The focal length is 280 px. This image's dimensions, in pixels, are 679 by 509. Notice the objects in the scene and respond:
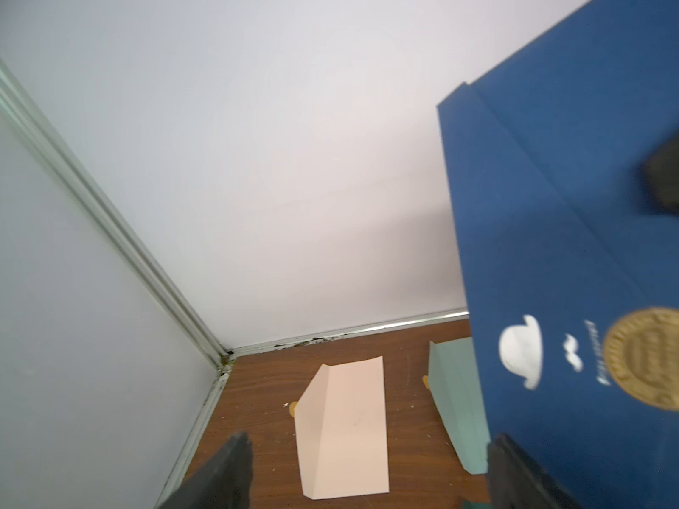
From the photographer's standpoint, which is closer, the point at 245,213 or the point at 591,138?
the point at 591,138

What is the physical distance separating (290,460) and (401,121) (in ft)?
1.661

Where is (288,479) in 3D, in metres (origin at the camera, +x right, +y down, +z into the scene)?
(-0.075, 0.316, 0.416)

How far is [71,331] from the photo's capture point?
45.6 centimetres

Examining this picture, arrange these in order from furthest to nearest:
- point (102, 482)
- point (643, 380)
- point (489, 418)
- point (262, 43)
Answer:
point (102, 482), point (262, 43), point (489, 418), point (643, 380)

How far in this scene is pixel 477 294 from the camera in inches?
4.18

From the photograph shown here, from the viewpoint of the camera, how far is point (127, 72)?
0.434 m

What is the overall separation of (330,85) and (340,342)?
438mm

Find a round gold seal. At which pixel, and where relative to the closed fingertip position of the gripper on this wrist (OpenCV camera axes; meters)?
(668,359), offset (0.076, -0.032, -0.026)

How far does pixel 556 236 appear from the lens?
92 mm

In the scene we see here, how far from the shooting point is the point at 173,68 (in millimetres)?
423

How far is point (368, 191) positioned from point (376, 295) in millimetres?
208

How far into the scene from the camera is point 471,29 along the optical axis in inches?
13.75

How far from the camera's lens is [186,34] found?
40.2cm

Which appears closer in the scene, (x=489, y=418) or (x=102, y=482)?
(x=489, y=418)

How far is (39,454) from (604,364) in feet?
1.954

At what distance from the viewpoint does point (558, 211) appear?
93mm

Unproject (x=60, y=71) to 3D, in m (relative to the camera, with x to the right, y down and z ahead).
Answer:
(-0.375, -0.231, 0.446)
